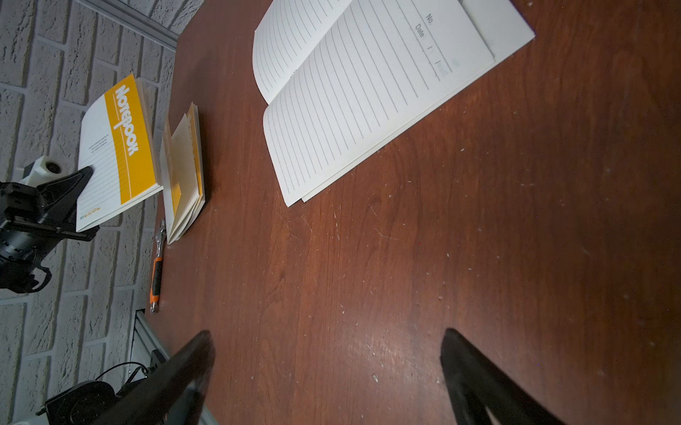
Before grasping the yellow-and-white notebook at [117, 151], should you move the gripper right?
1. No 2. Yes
1
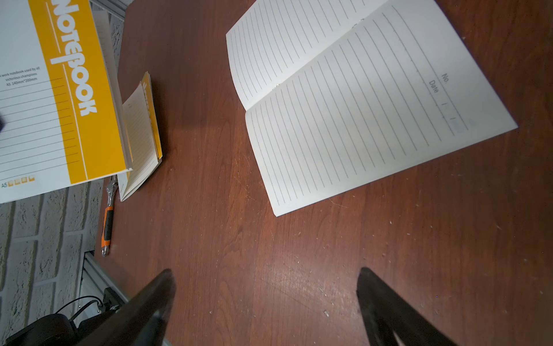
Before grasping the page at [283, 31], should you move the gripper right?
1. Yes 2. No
1
